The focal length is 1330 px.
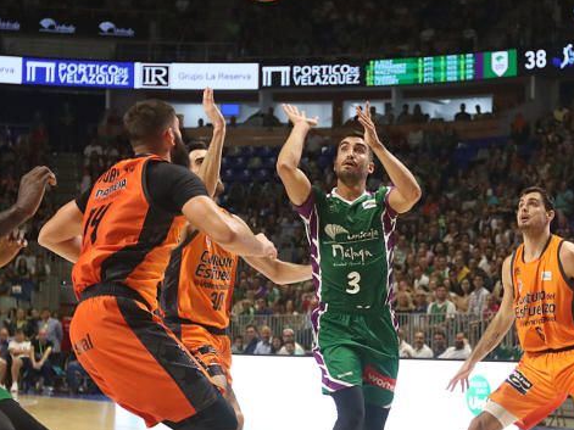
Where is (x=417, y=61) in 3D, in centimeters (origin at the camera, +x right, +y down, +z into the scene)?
(327, -384, 3329)

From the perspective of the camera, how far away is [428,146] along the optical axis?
1300 inches

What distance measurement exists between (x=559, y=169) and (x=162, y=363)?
23801 millimetres

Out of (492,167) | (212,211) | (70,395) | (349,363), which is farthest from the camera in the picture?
(492,167)

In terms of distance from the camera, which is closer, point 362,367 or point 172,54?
point 362,367

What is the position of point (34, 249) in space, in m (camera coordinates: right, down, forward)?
(-5.93, 0.82, 31.91)

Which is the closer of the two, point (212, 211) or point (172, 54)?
point (212, 211)

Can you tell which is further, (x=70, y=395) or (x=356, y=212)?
(x=70, y=395)

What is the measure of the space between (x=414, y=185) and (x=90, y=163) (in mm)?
28185

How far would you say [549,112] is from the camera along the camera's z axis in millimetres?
33024

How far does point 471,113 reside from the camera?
3530 centimetres

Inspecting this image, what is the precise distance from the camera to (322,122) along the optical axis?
3728cm

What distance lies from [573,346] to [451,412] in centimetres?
764

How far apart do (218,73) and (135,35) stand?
3122 mm

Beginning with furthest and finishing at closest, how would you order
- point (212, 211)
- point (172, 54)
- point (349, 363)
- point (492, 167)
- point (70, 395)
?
point (172, 54) → point (492, 167) → point (70, 395) → point (349, 363) → point (212, 211)

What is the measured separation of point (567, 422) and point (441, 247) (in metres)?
8.86

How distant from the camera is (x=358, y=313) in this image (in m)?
7.63

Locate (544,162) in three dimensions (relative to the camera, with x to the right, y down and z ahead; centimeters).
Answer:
(569, -117, 2918)

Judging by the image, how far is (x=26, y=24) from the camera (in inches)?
1428

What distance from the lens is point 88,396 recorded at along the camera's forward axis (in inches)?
970

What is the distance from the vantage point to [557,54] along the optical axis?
30.7 m

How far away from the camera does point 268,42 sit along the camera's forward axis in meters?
36.2

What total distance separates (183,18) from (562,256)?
30.3 metres
